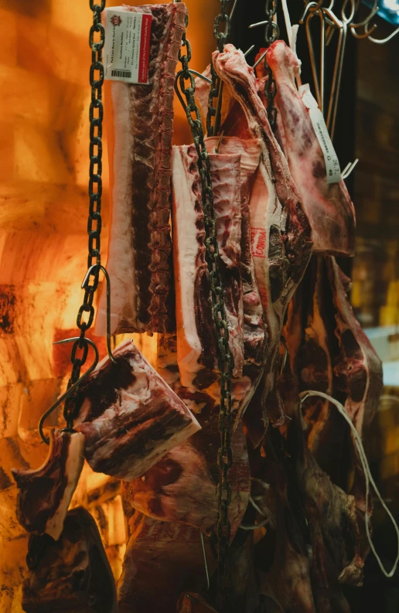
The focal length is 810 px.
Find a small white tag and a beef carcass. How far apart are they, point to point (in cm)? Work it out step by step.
Small white tag: pixel (322, 135), depth ≈ 177.6 cm
Beef carcass: pixel (268, 221), depth ≈ 161.0 cm
Gap across the image ≈ 24.3 cm
Depth gap = 177.6 - 161.0 = 16.6 cm
Total distance = √(gap across the image² + depth gap²) = √(24.3² + 16.6²) = 29.4 cm
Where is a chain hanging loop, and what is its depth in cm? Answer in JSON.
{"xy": [217, 314], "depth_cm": 145.9}
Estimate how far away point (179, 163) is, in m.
1.514
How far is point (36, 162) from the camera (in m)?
1.622
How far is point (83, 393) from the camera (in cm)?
143.2
